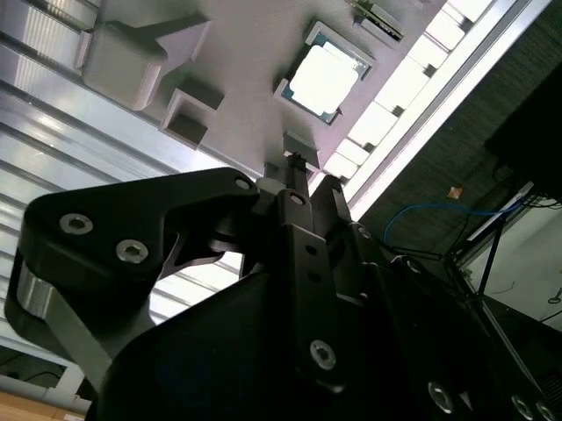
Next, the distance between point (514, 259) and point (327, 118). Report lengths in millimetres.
1248

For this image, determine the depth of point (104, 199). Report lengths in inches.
3.2

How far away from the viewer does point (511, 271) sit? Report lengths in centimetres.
125.2

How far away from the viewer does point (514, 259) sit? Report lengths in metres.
1.220

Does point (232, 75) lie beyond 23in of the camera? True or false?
False

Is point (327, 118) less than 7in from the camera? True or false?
False

